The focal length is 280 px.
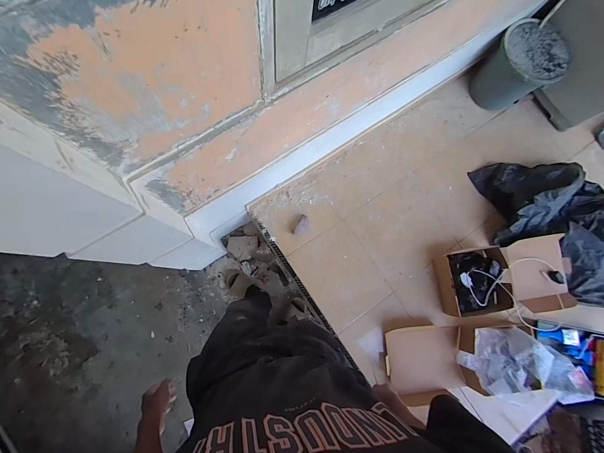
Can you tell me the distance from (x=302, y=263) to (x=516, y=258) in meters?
1.04

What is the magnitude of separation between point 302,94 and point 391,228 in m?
0.82

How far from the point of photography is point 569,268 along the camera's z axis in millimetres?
1279

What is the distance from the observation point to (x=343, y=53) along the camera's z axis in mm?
625

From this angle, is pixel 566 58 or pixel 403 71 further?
pixel 566 58

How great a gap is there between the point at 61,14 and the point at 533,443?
2.12 meters

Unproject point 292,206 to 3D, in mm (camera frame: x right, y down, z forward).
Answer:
(-41, -91, 1262)

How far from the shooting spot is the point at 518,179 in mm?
1305

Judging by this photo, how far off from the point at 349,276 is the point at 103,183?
101.1 cm

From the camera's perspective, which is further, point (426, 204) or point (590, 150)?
point (590, 150)

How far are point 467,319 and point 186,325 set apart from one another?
4.386ft

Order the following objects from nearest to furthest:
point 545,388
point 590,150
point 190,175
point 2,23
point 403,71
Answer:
point 2,23, point 190,175, point 403,71, point 545,388, point 590,150

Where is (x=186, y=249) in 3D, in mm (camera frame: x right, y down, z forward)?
(-466, 94, 1118)

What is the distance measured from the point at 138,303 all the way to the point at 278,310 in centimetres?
69.4

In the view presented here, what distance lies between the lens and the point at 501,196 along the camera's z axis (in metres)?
1.28

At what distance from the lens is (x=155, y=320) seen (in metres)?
1.39

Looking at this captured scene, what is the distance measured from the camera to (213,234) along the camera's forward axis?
122.3cm

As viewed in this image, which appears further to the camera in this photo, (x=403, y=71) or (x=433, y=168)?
(x=433, y=168)

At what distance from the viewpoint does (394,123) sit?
1.38 m

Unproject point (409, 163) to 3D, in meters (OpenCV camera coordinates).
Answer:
(0.528, -0.310, 1.364)

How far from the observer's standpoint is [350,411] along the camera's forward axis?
307 mm

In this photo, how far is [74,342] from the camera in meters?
1.33

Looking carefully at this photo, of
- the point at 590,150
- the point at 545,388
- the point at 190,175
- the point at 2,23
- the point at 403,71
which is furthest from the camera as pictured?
the point at 590,150
